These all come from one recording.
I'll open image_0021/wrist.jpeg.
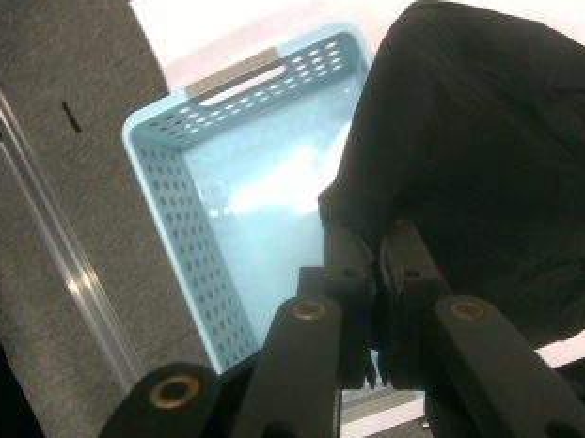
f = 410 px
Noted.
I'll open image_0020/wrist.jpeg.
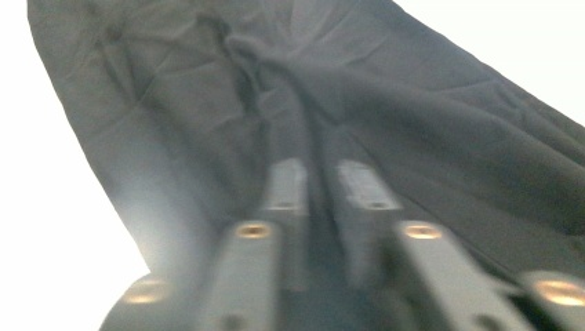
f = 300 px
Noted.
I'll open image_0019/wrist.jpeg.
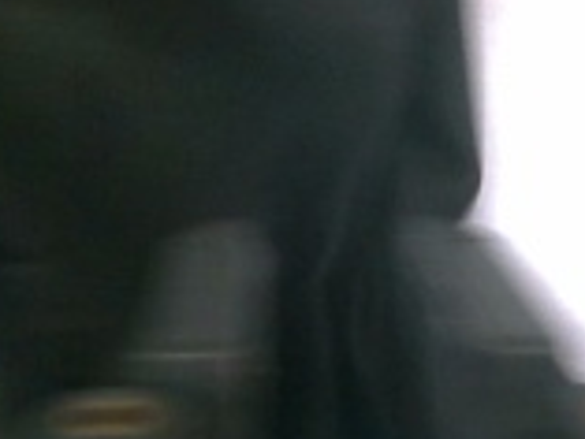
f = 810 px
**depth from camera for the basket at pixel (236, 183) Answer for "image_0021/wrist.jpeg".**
Around 0.408 meters.

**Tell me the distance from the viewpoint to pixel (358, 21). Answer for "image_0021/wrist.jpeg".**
Around 0.383 meters.

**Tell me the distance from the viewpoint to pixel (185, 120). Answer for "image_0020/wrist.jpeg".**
Around 0.176 meters.

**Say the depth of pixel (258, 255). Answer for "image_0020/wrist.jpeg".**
Around 0.063 meters.

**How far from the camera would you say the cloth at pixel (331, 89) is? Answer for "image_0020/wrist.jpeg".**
Around 0.181 meters.

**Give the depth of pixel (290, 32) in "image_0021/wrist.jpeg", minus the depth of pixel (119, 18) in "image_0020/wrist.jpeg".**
0.179 meters.

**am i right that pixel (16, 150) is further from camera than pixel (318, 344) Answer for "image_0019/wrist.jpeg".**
Yes.

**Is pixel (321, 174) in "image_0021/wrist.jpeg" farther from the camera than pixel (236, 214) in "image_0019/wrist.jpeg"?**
Yes.

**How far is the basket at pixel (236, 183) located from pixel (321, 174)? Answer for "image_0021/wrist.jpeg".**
Around 0.084 meters.

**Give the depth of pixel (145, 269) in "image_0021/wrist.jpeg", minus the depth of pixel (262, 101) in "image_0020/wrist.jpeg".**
0.954 meters.

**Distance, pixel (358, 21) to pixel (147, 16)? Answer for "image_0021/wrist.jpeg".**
Around 0.209 meters.

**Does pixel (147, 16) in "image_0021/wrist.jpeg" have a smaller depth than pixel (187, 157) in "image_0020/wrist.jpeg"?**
No.

